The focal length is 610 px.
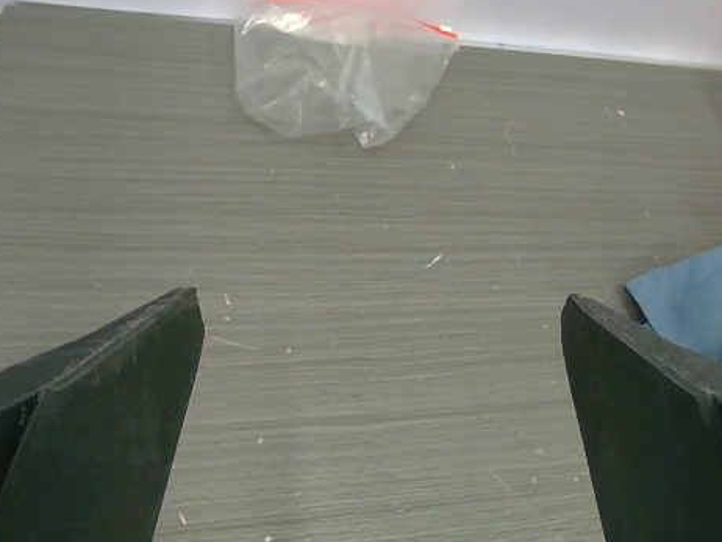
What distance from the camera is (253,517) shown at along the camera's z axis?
16.45 inches

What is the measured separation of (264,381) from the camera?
1.540 ft

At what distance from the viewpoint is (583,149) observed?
677 mm

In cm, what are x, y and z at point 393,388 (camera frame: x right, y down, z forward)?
(2.5, 9.1, 48.3)

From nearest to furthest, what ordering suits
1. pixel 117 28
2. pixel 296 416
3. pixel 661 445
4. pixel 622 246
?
1. pixel 661 445
2. pixel 296 416
3. pixel 622 246
4. pixel 117 28

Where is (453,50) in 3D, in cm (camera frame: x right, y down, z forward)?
(11.3, -26.8, 72.5)

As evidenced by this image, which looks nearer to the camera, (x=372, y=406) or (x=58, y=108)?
(x=372, y=406)

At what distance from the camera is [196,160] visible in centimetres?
57.5

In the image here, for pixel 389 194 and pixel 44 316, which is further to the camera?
pixel 389 194

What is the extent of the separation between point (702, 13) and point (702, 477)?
0.89 m

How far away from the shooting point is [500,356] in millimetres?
514

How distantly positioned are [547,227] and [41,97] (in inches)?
19.94

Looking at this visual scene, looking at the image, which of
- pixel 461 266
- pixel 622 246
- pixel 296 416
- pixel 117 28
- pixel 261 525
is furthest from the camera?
pixel 117 28

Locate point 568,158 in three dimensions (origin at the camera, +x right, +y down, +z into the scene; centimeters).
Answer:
(22.9, -12.5, 66.2)

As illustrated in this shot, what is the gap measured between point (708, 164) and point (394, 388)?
49.3cm

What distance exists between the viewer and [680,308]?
0.53 meters

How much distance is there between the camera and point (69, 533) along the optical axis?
9.2cm

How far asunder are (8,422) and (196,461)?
1.238ft

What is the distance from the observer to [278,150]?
1.965 ft

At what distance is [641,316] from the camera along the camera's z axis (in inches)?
21.98

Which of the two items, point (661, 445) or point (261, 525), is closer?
point (661, 445)

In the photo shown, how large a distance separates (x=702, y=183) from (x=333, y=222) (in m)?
0.44

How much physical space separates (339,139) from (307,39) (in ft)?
0.38
